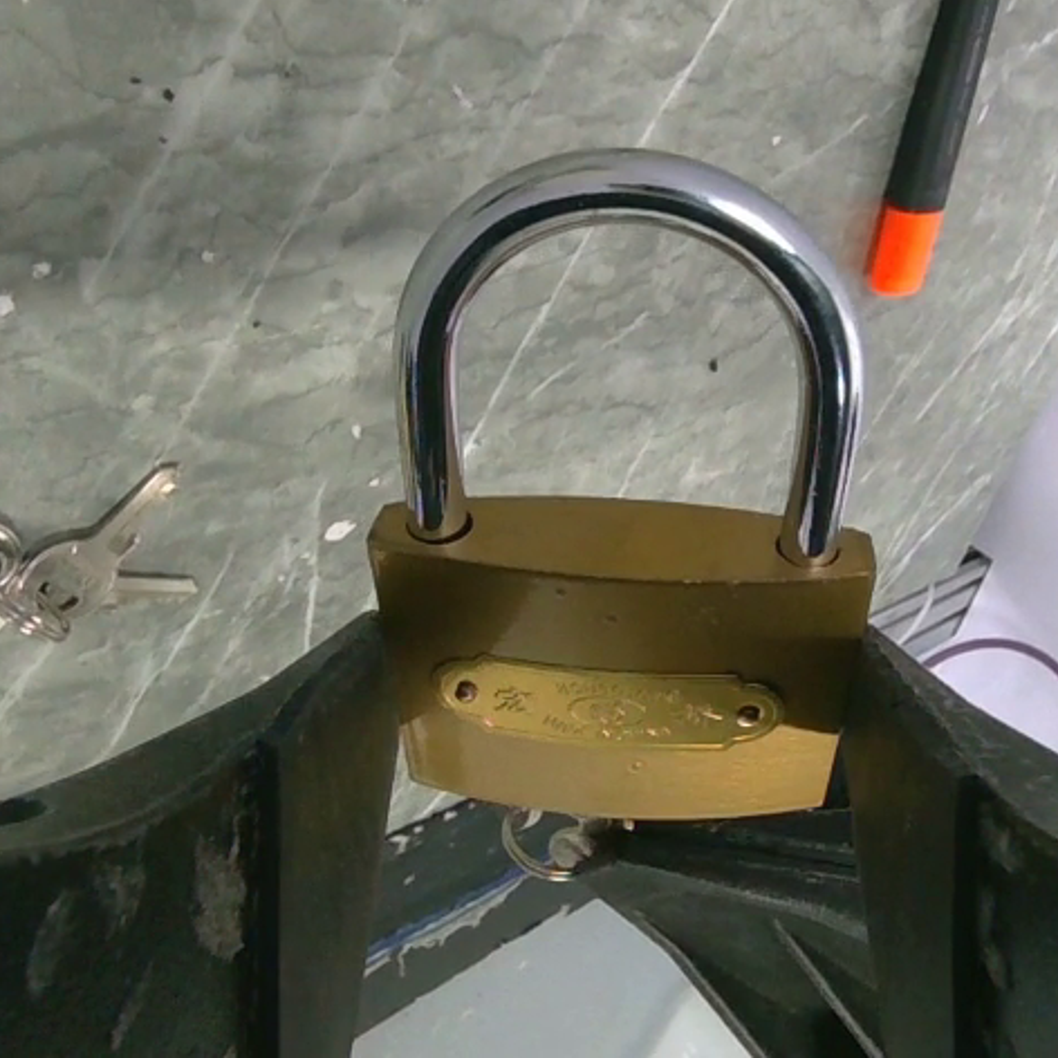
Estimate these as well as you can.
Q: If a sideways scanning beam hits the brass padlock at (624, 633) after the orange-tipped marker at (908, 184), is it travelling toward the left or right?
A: left
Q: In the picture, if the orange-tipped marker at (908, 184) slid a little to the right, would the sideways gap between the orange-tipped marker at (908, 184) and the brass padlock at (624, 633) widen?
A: yes
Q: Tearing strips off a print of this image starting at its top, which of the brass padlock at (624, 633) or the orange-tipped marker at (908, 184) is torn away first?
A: the orange-tipped marker
